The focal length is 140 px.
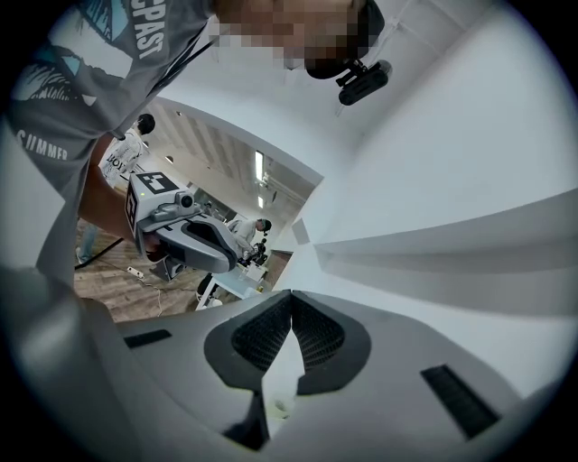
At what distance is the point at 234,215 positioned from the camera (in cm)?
570.5

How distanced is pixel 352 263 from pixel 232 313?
76.9cm

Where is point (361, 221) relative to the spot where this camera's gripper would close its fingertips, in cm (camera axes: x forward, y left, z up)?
(47.7, -32.7, 8.9)

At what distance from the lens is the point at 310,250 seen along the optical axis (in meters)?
1.025

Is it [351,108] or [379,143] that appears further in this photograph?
[351,108]

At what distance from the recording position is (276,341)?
87 millimetres

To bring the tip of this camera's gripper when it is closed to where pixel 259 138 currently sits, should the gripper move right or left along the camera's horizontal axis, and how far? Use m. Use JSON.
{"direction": "left", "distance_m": 0.298}

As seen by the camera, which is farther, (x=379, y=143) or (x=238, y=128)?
(x=238, y=128)

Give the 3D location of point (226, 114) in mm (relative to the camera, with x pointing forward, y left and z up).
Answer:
(1100, 683, 1210)

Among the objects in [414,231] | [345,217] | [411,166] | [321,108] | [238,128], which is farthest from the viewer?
[321,108]

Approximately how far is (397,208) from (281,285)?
3.410 feet

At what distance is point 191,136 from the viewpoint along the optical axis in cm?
400.0

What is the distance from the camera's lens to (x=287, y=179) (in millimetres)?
3166

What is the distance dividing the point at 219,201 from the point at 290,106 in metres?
5.334

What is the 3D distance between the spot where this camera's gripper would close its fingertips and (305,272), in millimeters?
929

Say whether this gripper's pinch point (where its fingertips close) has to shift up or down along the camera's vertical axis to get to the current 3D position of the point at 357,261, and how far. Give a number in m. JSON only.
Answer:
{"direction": "down", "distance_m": 0.122}

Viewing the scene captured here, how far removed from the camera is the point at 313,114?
1.372 meters

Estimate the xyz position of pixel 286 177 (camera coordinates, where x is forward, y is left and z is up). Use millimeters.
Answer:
(3136, 113, 1244)

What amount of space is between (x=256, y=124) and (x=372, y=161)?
3.741 feet

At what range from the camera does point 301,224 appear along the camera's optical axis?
1115mm

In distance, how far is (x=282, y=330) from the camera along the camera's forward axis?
0.311 feet

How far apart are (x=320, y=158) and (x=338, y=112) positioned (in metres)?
0.849

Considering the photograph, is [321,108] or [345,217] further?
[321,108]

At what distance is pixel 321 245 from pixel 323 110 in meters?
1.735

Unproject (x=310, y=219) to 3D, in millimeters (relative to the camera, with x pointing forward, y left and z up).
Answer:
(1055, -146, 75)

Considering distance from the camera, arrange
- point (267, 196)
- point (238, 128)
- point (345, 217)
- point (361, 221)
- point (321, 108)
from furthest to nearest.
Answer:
point (267, 196), point (321, 108), point (238, 128), point (345, 217), point (361, 221)

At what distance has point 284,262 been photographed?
248.8cm
